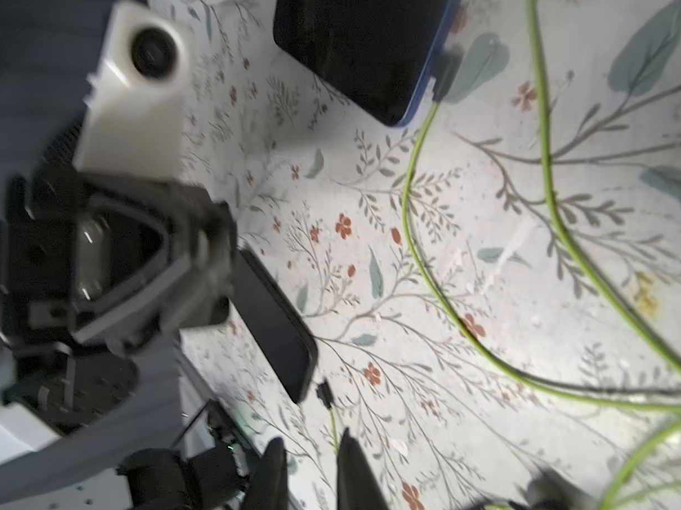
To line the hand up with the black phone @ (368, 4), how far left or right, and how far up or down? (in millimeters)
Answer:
26 mm right; 107 mm up
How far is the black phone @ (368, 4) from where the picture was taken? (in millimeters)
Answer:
~205 mm
